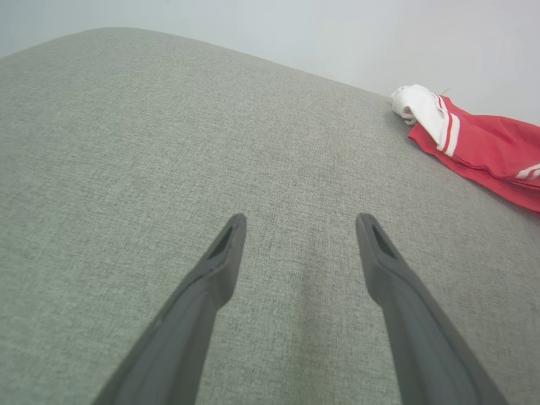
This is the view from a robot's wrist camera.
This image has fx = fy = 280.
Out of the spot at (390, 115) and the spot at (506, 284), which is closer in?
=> Closer: the spot at (506, 284)
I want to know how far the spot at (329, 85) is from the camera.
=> Depth: 13.7 inches.
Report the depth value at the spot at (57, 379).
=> 4.4 inches from the camera.
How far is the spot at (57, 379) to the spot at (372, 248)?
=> Best guess: 5.3 inches.
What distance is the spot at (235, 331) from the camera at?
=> Roughly 5.0 inches.
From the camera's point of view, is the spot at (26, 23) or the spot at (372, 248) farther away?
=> The spot at (26, 23), I'd say.
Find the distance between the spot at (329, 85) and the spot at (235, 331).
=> Approximately 12.6 inches.
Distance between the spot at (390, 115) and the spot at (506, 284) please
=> Somewhere around 8.4 inches.
